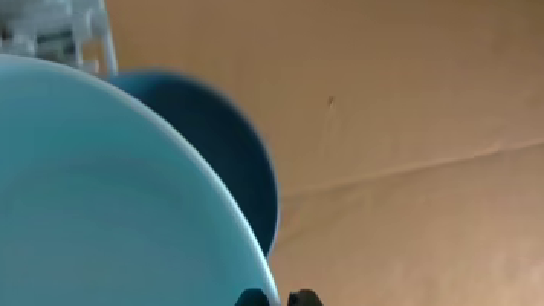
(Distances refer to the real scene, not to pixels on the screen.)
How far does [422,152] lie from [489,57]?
166 millimetres

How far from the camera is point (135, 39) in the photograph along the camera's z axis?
2.250ft

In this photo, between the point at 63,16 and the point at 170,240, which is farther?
the point at 63,16

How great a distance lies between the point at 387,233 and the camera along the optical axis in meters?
0.701

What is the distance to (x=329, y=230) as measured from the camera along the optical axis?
700mm

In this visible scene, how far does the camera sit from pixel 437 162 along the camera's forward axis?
69.9cm

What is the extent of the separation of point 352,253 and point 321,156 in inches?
5.61

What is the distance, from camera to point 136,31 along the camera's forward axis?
0.686 m

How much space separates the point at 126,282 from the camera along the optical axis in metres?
0.120

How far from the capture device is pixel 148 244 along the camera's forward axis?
0.119 metres

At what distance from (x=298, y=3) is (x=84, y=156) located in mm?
611

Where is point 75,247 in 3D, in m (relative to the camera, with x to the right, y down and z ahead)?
(-0.048, 0.023, 0.122)

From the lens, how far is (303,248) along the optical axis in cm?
70.1

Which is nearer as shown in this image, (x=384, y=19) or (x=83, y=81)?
(x=83, y=81)

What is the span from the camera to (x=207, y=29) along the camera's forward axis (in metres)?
0.688

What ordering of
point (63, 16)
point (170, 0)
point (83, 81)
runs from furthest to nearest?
point (170, 0) → point (63, 16) → point (83, 81)

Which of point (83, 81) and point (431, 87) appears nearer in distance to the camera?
point (83, 81)

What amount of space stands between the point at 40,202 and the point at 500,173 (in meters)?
0.691

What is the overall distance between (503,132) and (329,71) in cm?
26.3

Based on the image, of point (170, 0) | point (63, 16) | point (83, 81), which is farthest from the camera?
point (170, 0)

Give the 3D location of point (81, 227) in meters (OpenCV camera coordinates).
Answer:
(-0.046, 0.018, 0.122)

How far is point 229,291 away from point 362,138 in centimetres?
60.1

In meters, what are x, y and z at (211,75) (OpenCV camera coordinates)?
(-0.083, -0.108, 0.690)
